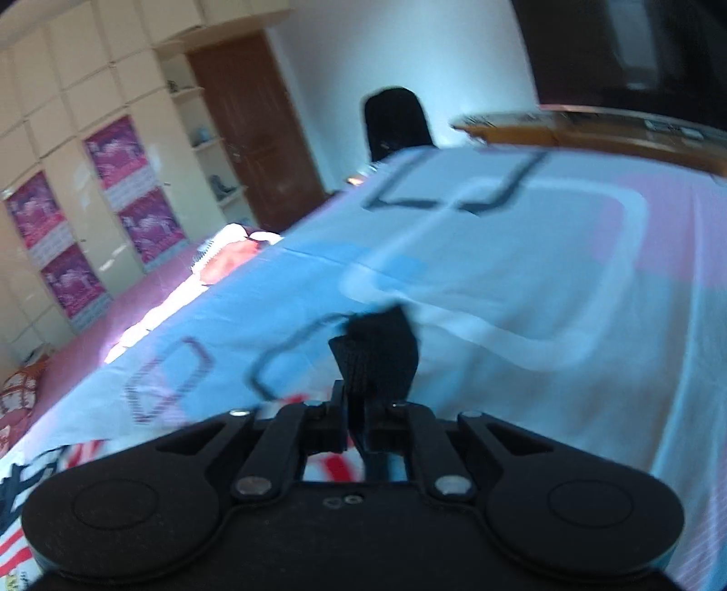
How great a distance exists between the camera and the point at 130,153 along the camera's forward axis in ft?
6.163

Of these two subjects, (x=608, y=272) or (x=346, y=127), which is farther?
(x=346, y=127)

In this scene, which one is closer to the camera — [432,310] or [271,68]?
[432,310]

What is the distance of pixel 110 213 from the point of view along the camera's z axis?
1931 millimetres

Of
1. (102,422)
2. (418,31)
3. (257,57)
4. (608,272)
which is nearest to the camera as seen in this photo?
(608,272)

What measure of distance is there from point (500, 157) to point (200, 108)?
302.7 centimetres

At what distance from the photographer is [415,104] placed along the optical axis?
2090mm

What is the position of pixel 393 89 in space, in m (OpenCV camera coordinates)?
(0.278, -1.630, 2.109)

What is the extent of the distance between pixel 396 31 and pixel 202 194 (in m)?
1.905

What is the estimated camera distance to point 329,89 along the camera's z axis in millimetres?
2608

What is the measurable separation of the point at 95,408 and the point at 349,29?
287.8cm

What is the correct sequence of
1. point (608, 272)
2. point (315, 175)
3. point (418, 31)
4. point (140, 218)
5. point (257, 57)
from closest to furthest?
point (608, 272), point (418, 31), point (140, 218), point (257, 57), point (315, 175)

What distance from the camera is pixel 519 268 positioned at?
0.801ft

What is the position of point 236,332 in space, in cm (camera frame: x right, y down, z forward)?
(-12.1, 2.2, 33.1)

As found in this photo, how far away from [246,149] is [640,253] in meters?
3.326

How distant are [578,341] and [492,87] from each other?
2101mm

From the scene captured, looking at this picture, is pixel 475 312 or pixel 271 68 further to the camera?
pixel 271 68

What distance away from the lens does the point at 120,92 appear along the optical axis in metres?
1.627

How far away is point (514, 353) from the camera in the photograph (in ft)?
0.616

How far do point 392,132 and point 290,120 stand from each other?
1365 millimetres

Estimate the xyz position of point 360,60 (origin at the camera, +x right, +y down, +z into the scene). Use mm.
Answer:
(33, -1980, 2153)

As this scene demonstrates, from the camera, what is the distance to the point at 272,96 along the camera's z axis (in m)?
2.844

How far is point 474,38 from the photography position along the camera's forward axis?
56.92 inches
